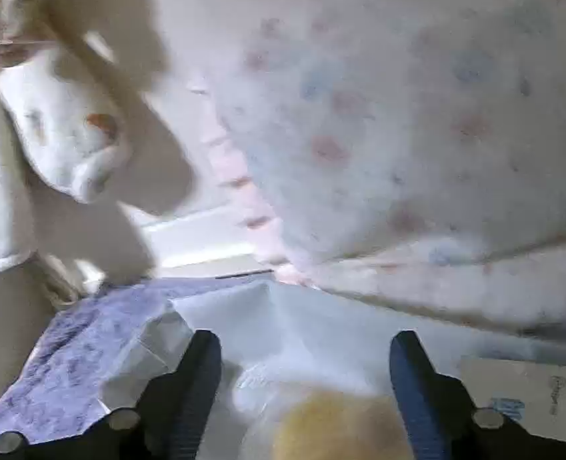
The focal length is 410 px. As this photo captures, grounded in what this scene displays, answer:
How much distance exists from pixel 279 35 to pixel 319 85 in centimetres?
7.6

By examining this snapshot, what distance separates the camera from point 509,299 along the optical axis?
10.39 inches

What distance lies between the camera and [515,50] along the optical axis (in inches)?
8.80

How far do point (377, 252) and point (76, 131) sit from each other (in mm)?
373

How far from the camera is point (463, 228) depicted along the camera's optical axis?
27.8cm

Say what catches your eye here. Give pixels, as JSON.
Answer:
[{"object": "bagged yellow bun", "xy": [341, 453]}]

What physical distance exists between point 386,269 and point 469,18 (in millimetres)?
205

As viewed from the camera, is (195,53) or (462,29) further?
(195,53)

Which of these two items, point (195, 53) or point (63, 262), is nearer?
point (195, 53)

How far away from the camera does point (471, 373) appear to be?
0.170 meters

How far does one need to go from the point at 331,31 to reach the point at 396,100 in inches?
3.24

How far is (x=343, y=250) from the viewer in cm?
34.0

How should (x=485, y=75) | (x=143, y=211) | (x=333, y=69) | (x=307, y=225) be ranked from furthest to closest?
(x=143, y=211) > (x=307, y=225) > (x=333, y=69) > (x=485, y=75)

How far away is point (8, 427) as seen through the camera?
0.452 m

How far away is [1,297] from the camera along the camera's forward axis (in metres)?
0.680

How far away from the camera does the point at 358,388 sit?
0.303 metres

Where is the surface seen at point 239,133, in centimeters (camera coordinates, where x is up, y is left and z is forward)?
(8.3, 3.8, 34.7)

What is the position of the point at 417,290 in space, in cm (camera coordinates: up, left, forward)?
(-4.7, -10.4, 30.3)
